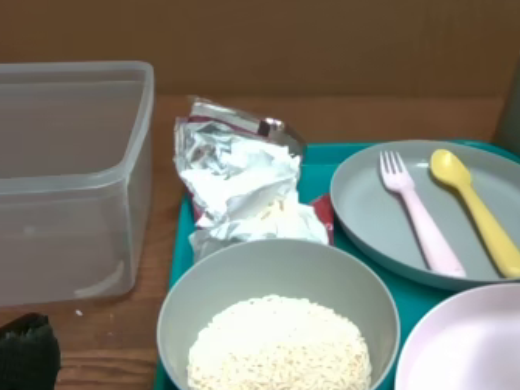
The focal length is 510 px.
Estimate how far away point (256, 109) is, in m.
0.58
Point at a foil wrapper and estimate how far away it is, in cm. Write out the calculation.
Position in the image: (239, 151)
Edge pixels: (187, 185), (299, 163)
Span in the image = √((299 - 187)² + (185 - 163)²) = 114 px
True span ≈ 8.6 cm
Distance = focal length × true span / span in the image = 510 × 8.6 / 114 = 38.5 cm
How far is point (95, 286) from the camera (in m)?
0.32
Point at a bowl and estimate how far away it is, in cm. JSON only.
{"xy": [284, 268], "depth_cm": 30.3}
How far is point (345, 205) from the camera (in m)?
0.40
